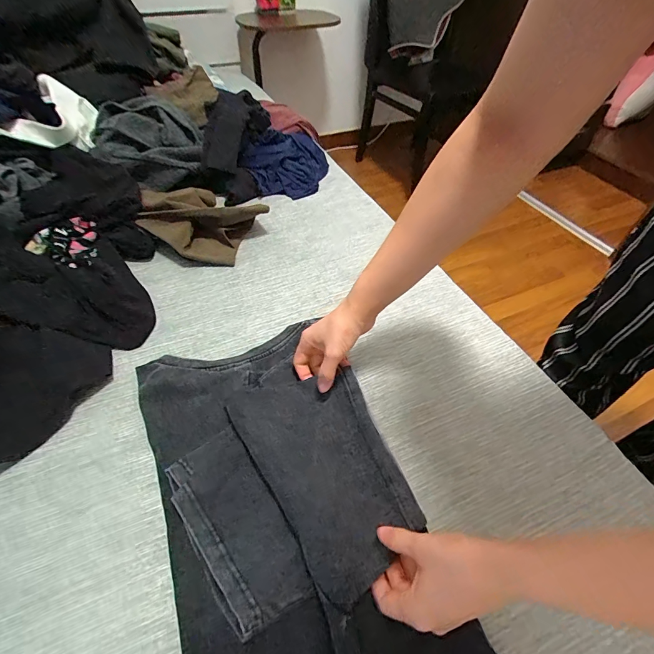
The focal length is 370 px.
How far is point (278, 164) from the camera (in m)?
0.822
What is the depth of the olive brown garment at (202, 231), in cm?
69.4
